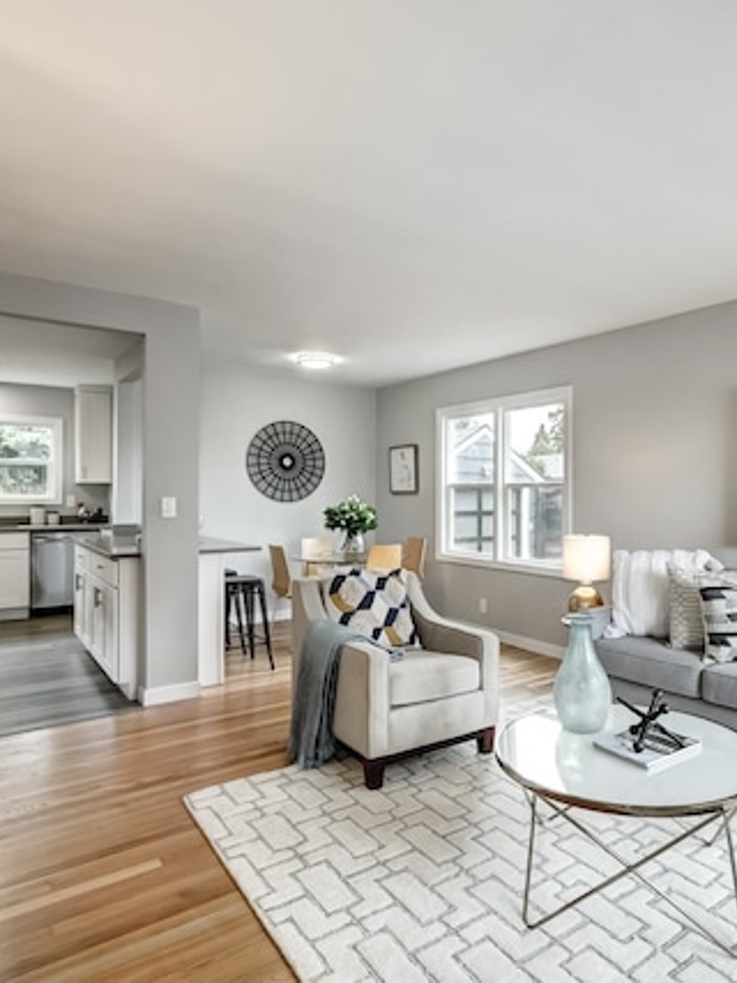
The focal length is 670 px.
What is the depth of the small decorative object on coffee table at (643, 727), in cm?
217.6
